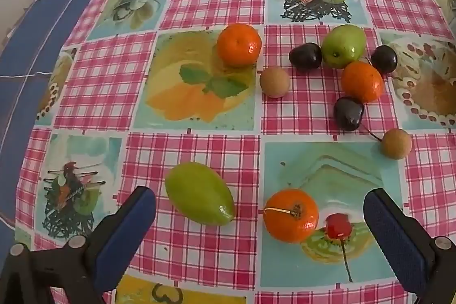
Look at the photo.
- the long green mango how wide
- around 2.1 in
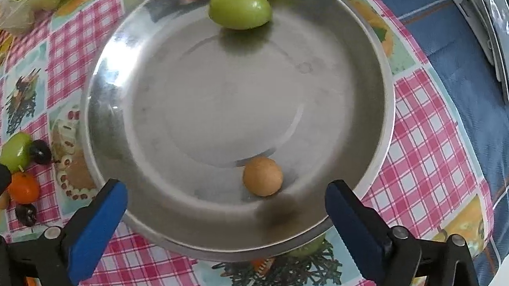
- the small brown round fruit how wide
- around 1.0 in
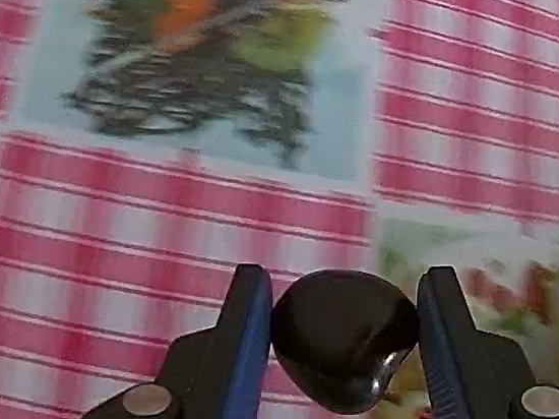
- the dark plum how wide
- around 1.1 in
